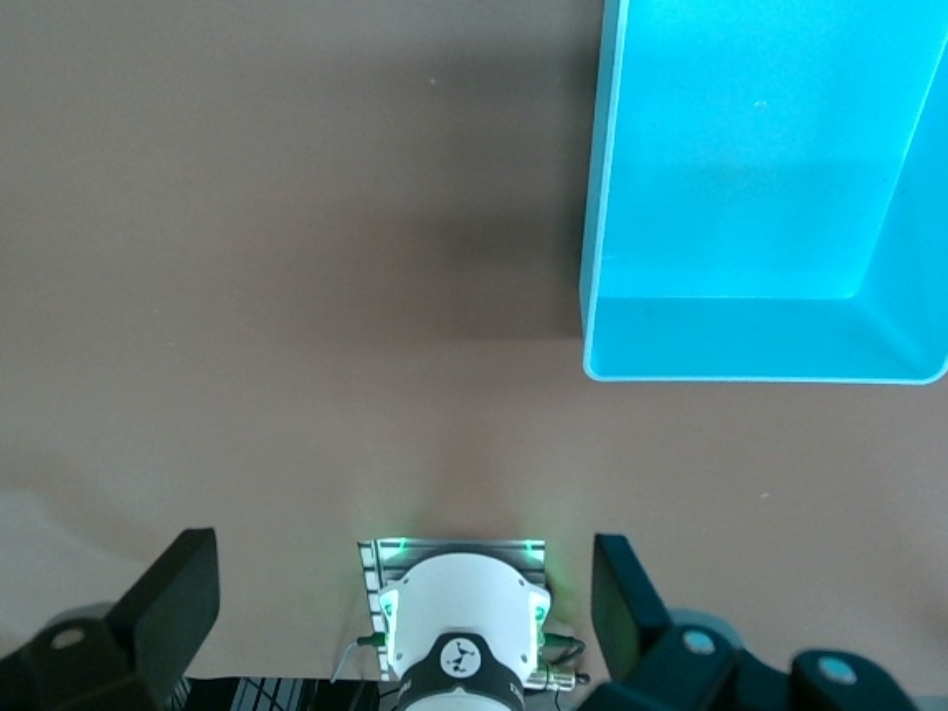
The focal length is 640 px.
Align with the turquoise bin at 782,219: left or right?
right

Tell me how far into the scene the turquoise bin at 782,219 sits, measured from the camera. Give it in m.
around 0.474 m

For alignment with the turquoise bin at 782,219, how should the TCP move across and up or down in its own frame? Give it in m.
right by 0.259 m; up by 0.096 m

